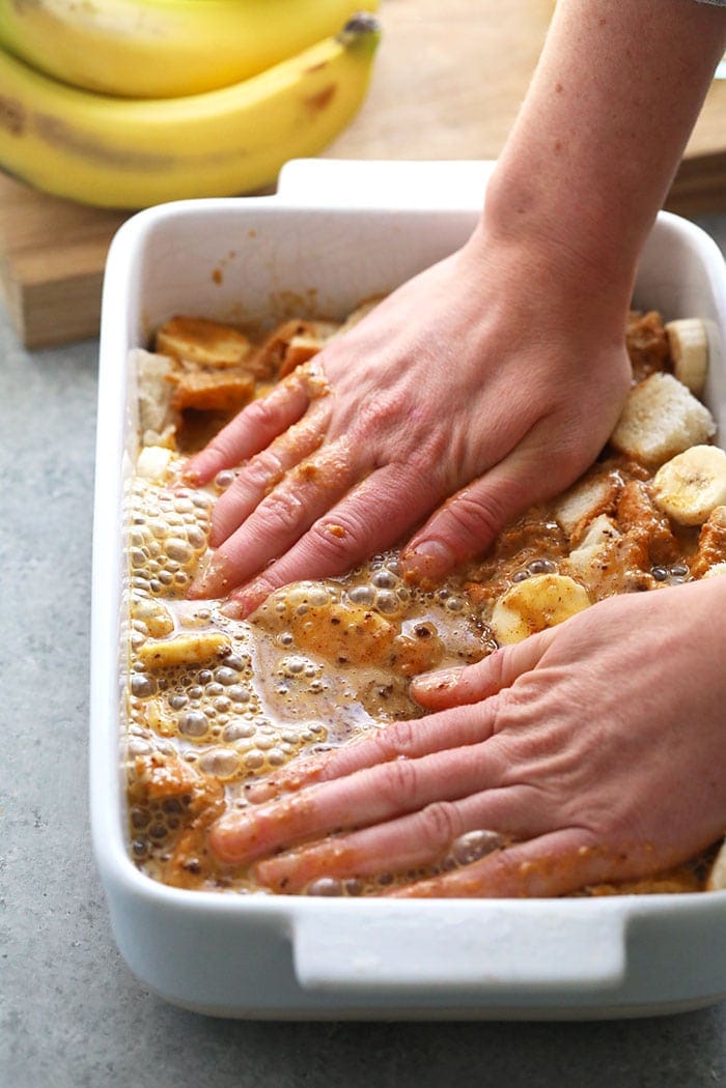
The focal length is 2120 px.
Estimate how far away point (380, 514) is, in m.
0.680
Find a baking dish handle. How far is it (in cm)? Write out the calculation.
Location: (459, 949)
Edges: (292, 945), (622, 949)
Apparent size = √((622 - 292)² + (949 - 945)²) = 330 px
True size ≈ 8.5 cm
Distance from the camera = focal length · true size / apparent size = 2120 · 8.5 / 330 = 54.6 cm
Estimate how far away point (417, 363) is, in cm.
70.0
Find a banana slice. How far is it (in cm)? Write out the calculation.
Location: (536, 606)
Edges: (491, 626), (584, 587)
Apparent size = √((584 - 491)² + (626 - 587)²) = 101 px
True size ≈ 3.1 cm
Distance from the camera = focal length · true size / apparent size = 2120 · 3.1 / 101 = 65.1 cm
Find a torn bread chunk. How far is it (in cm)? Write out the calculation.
Location: (661, 421)
Edges: (611, 440), (704, 405)
Apparent size = √((704 - 611)² + (440 - 405)²) = 99 px
True size ≈ 3.4 cm
Distance from the camera = focal length · true size / apparent size = 2120 · 3.4 / 99 = 72.8 cm
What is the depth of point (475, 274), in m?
0.706
